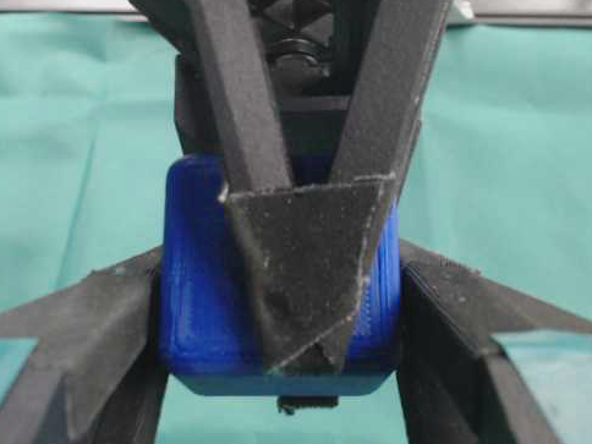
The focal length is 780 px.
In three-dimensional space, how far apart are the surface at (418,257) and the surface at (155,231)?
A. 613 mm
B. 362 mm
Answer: B
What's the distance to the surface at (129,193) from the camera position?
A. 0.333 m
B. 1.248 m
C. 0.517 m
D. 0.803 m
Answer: C
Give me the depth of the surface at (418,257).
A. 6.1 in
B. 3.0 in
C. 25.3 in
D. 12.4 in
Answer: A
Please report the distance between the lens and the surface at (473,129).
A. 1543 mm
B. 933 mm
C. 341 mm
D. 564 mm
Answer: D
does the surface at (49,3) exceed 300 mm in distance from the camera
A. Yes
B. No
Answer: A
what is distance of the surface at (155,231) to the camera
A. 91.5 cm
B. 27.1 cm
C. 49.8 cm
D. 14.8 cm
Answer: C
